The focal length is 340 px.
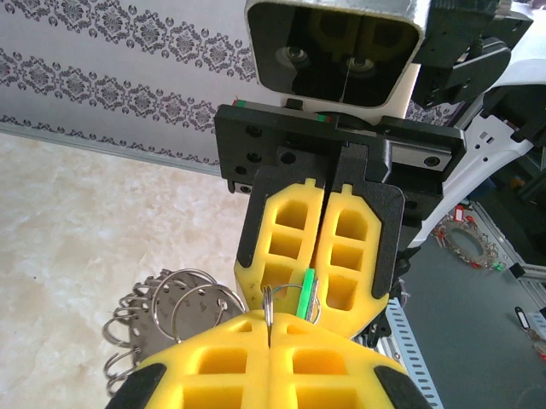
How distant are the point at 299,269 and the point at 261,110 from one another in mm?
65

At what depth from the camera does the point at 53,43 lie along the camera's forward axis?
0.57 m

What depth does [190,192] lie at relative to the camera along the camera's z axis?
2.059 ft

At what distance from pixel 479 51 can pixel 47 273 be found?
1.658 feet

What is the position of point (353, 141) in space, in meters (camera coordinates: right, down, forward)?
(0.032, -0.025, 0.126)

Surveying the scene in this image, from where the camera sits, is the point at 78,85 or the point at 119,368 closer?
the point at 119,368

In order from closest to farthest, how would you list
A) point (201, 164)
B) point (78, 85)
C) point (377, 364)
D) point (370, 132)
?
point (377, 364)
point (370, 132)
point (78, 85)
point (201, 164)

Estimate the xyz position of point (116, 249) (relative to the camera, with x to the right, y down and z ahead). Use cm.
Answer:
(-22.2, 6.2, 49.2)

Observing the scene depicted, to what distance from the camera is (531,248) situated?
2.68 metres

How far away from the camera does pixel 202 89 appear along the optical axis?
25.50 inches

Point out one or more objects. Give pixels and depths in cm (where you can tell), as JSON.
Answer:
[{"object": "keyring", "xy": [270, 305]}, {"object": "green tag", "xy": [306, 294], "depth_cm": 9.9}]

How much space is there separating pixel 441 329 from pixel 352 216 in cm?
59.1

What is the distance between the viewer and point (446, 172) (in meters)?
0.14

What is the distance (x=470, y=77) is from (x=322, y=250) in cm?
16.0

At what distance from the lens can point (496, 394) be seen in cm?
53.3

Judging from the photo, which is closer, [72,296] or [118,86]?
[72,296]

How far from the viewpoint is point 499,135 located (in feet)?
1.27

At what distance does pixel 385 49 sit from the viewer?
0.265 feet
